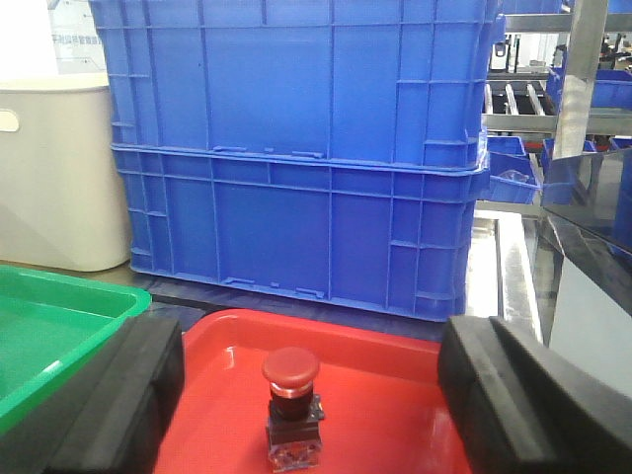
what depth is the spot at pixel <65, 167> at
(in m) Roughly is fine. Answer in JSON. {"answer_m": 0.57}
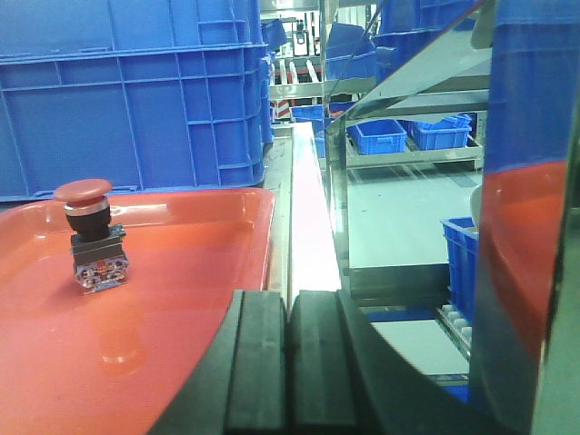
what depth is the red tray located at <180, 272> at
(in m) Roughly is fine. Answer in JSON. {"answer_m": 0.35}
